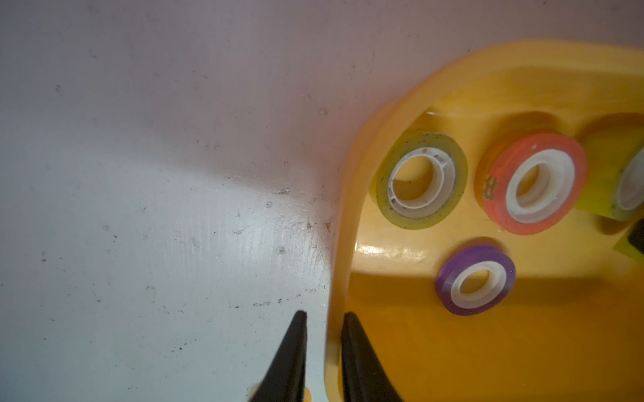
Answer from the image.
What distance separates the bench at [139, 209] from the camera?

12.9 cm

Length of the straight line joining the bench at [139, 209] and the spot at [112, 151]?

3.1 cm

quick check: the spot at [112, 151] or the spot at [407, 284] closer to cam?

the spot at [112, 151]

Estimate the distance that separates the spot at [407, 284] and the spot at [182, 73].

18.0 cm

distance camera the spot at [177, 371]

17.7 cm

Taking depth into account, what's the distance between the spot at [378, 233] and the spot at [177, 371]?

18.7 cm

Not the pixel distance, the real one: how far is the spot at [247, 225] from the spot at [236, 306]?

6.1 cm

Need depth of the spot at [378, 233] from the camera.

14.4 cm

